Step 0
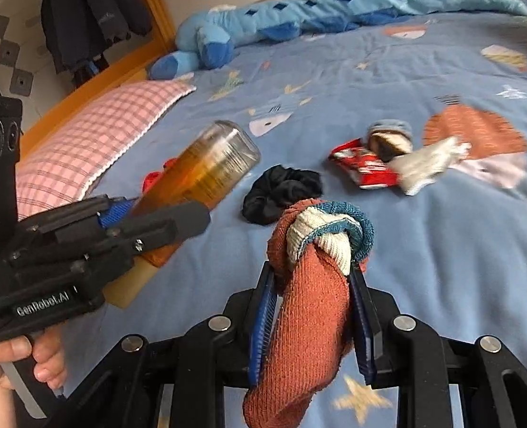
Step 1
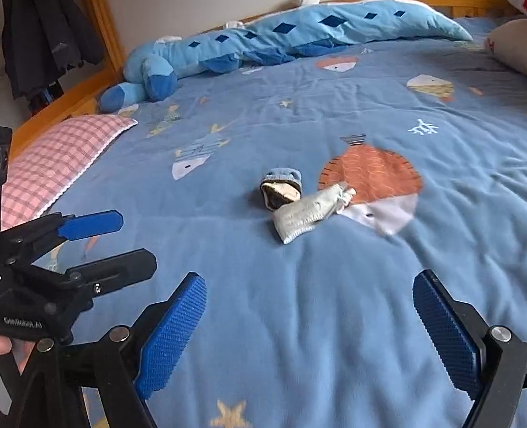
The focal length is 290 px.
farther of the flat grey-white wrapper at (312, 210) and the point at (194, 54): point at (194, 54)
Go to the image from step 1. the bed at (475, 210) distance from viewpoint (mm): 249
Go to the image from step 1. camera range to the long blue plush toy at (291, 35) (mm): 884
